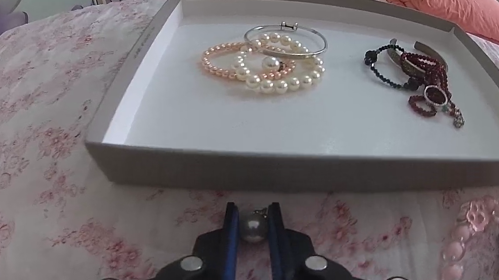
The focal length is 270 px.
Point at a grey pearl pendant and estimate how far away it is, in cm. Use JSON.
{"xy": [252, 223], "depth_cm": 12.4}
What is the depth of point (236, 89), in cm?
18.3
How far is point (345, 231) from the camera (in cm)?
12.4
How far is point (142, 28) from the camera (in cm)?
24.7
